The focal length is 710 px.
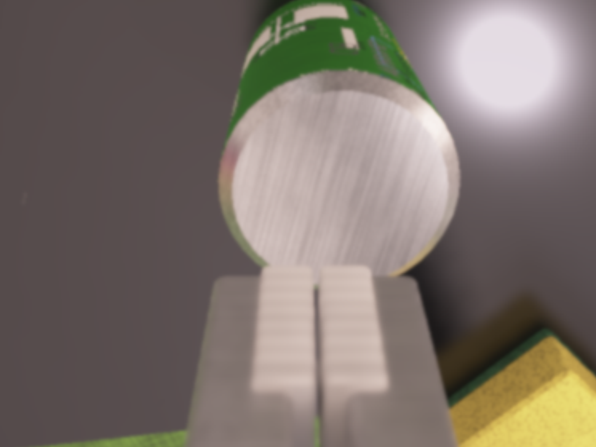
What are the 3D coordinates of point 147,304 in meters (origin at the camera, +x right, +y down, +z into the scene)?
(-0.073, 0.039, 0.352)

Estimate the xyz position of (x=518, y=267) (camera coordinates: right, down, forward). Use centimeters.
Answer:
(10.7, 2.1, 34.4)

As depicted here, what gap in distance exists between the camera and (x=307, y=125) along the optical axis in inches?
7.14

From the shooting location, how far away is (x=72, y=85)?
301mm

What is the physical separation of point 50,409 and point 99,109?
170 mm

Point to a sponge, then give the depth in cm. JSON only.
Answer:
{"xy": [536, 435], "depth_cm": 34.6}

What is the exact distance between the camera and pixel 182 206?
1.076 feet

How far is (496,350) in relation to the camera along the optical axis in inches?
14.44

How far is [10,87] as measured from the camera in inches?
11.87

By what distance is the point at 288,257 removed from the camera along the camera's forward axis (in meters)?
0.200

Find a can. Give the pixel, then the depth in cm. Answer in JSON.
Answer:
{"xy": [334, 146], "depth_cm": 18.4}

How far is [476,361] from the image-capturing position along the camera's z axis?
370 mm

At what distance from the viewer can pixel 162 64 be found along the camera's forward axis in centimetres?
29.7
